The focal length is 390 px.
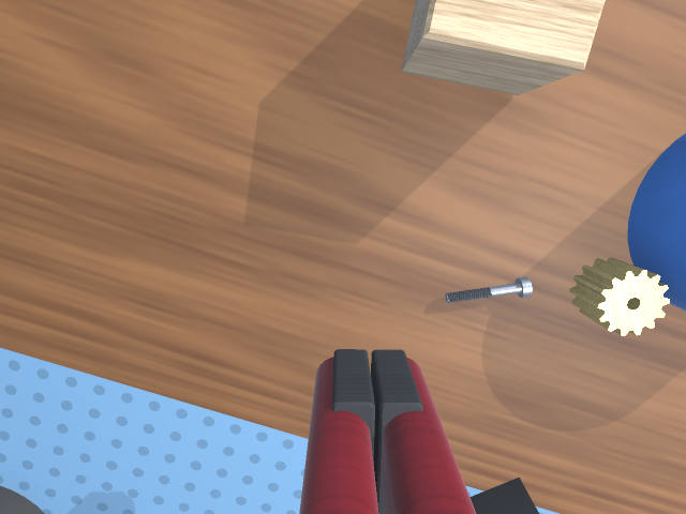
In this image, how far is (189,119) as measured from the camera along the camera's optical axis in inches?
6.85

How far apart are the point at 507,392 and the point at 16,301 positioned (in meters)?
0.25

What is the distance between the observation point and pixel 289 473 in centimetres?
21.8

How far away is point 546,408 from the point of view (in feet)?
0.68

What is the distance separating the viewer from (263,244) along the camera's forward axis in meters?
0.19

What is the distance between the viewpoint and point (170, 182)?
0.18 m

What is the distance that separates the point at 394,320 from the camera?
0.642ft

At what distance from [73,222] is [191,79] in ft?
0.29

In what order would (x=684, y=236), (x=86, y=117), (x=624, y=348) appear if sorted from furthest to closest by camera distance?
(x=624, y=348) → (x=86, y=117) → (x=684, y=236)

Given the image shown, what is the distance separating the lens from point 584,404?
0.676 ft

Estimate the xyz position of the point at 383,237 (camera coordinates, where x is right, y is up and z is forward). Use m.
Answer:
(0.019, 0.009, 0.186)

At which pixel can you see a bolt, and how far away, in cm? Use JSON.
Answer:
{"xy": [493, 291], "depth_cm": 18.4}

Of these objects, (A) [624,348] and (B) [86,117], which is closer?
(B) [86,117]

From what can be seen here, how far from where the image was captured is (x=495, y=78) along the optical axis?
0.492 feet

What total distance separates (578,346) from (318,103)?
173mm

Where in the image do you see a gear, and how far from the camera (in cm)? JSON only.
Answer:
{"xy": [620, 296], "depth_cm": 16.9}

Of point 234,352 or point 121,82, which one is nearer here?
point 121,82

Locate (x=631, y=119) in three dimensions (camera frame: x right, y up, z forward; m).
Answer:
(0.127, 0.060, 0.172)

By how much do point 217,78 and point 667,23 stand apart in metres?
0.19
